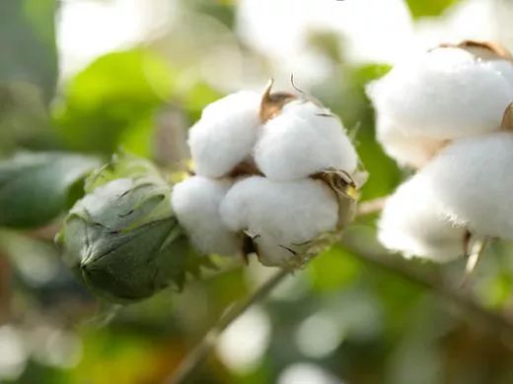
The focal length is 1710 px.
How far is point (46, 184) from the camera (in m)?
0.66
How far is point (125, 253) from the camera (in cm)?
55.7
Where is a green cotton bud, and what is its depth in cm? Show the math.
Location: (125, 234)
Edges: (118, 162), (131, 301)
Size in the image = sqrt((131 - 118)^2 + (301 - 162)^2) = 140 px
Actual size ≈ 4.6 cm
Distance from the camera = focal length * actual size / size in the image = 1710 * 4.6 / 140 = 56.2 cm
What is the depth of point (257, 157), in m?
0.55
